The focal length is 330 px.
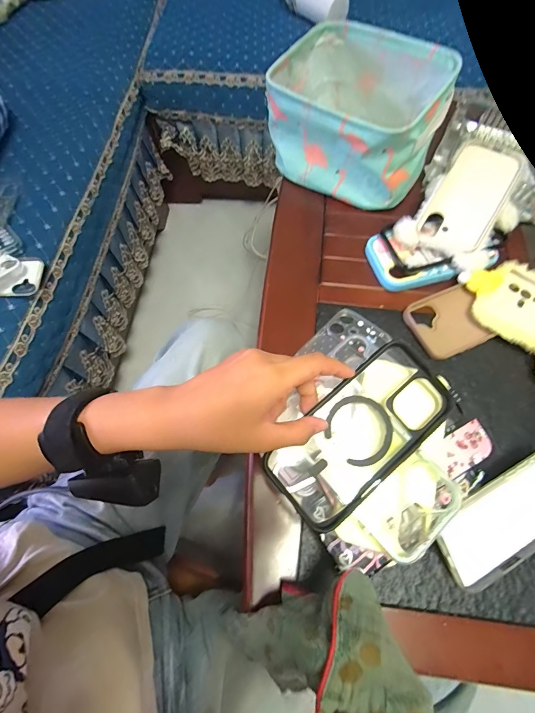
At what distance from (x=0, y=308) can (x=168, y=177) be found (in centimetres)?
70.7

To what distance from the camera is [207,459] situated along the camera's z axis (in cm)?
51.7

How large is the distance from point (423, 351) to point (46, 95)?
942mm

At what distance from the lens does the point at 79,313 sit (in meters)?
0.681

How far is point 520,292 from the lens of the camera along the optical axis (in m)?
0.398

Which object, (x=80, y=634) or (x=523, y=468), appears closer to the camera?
(x=80, y=634)

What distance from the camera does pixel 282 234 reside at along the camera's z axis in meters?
0.448

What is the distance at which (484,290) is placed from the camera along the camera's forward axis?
0.389 metres

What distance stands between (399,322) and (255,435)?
25.8 centimetres

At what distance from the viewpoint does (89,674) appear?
0.261 meters

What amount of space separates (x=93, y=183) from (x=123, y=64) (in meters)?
0.366

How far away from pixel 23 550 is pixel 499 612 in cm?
42.7

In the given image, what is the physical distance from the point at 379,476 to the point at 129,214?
858 mm

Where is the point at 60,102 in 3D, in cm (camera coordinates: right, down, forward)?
(-45.5, -56.0, 73.8)

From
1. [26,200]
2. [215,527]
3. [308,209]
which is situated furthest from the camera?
[215,527]

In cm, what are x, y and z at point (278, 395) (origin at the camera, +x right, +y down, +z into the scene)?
(0.7, 2.5, 22.0)

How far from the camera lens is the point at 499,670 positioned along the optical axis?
0.273 m

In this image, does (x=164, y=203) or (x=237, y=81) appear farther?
(x=164, y=203)

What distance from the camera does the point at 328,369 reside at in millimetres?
237

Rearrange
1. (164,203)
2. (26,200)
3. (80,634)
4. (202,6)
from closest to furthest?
(80,634)
(26,200)
(202,6)
(164,203)

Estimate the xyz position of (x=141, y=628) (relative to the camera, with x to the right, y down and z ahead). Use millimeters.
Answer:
(-121, 261, 321)

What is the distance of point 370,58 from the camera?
459 millimetres

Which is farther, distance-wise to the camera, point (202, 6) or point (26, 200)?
point (202, 6)
